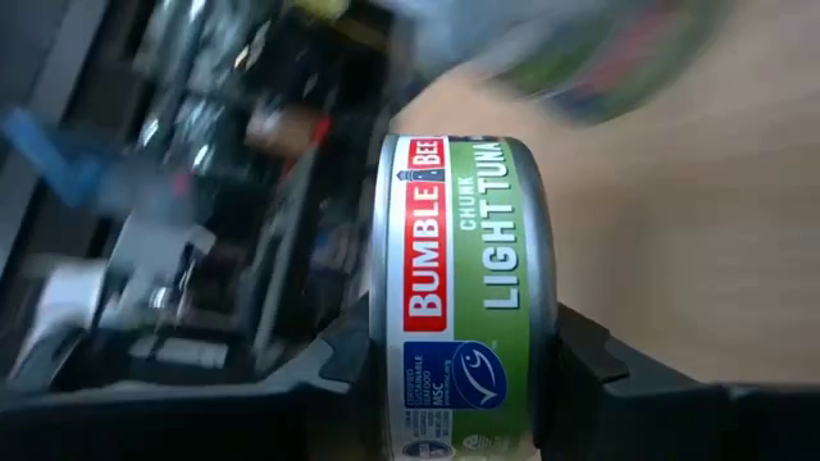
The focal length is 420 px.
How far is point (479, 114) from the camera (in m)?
0.259
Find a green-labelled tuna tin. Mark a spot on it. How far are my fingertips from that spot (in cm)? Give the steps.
Where the fingertips would meet: pixel (458, 302), depth ≈ 10.9 cm
Green-labelled tuna tin: pixel (468, 256), depth ≈ 7.7 cm
Forward = object depth - fingertip depth = 7.7 - 10.9 = -3.2 cm
Right of the fingertips ≈ -0.1 cm
Down from the fingertips ≈ -1.4 cm
Straight-line distance = sqrt(forward^2 + right^2 + down^2) = sqrt((-3.2)^2 + (-0.1)^2 + (-1.4)^2) = 3.5 cm
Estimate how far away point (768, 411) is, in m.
0.035
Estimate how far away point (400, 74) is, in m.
2.929
